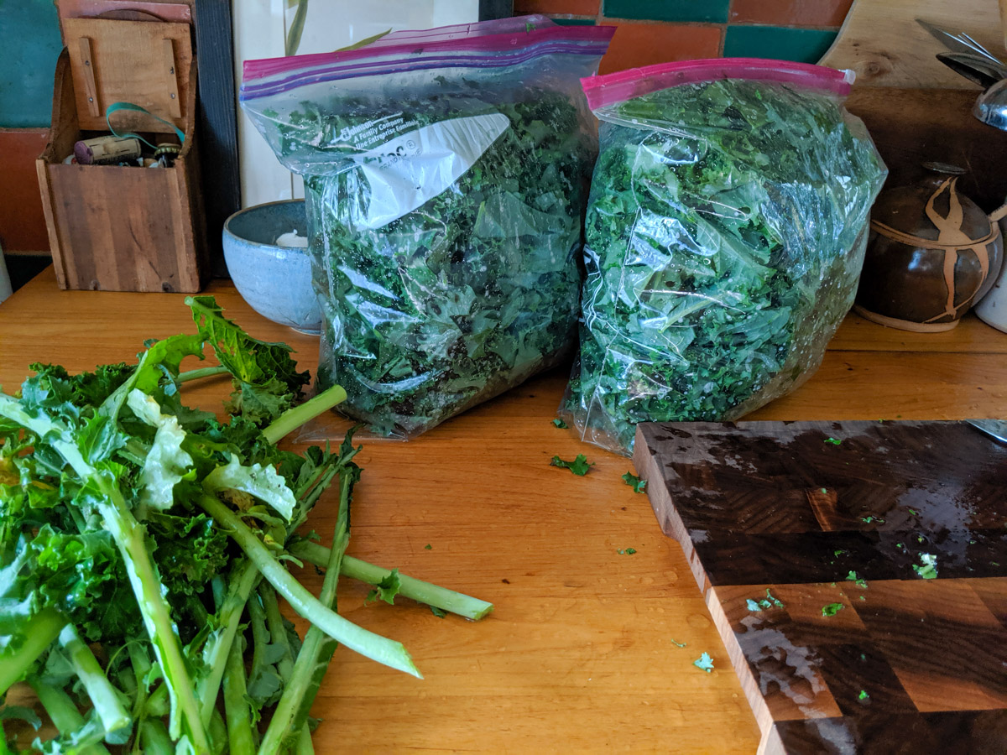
(1) What depth would a depth sensor at the camera report for the pile of kale leaves @ x=715, y=252? Roughly is fine. Tell me briefly.
Solution: Somewhere near 63 centimetres.
(2) What's the distance to the white label on bag @ x=424, y=163 from the camera position? Roughly is fine. Tell me briefly.
Solution: Looks like 62 centimetres.
(3) Need the farther of the blue-gray ceramic bowl and the kale stem @ x=305, y=597 from the camera. Tell me briefly.
Solution: My answer is the blue-gray ceramic bowl.
(4) How far is the clear plastic bag @ x=440, y=206 from me, looking through this camera? Roughly is fine. Tell me briefly.
Solution: Estimated at 63 centimetres.
(5) Guess how far the surface at x=854, y=359 is from the lens. Roughly is fine. Tell me briefly.
Solution: Close to 84 centimetres.
(6) Depth estimate for the surface at x=127, y=196, please. Roughly is fine. Tell me briefly.
Solution: It's about 80 centimetres away.
